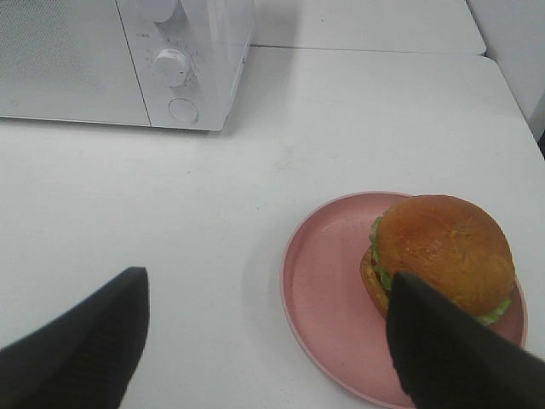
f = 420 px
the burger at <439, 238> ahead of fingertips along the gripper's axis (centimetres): 17.5
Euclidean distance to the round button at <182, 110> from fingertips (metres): 0.427
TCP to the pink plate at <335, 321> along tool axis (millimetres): 201
